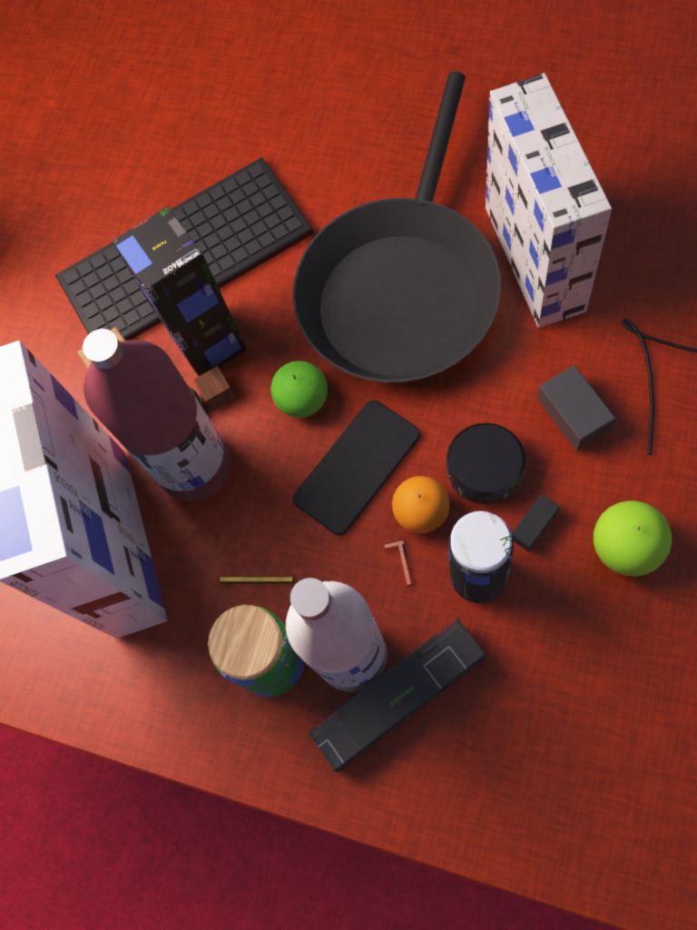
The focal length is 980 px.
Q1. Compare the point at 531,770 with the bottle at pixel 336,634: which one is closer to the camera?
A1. the bottle at pixel 336,634

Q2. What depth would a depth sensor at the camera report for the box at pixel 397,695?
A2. 97.9 cm

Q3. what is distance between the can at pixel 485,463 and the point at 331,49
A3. 63.1 cm

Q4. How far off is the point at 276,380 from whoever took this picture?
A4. 109.3 cm

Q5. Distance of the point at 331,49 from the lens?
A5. 130.4 cm

